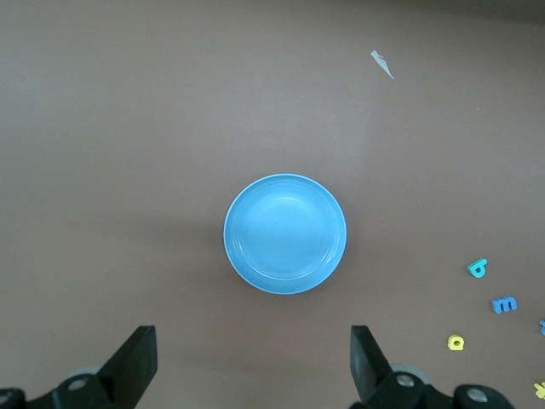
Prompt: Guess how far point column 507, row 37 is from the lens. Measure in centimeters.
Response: 51.8 cm.

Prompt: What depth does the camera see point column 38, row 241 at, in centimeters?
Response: 55.6 cm.

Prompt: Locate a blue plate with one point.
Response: column 284, row 235

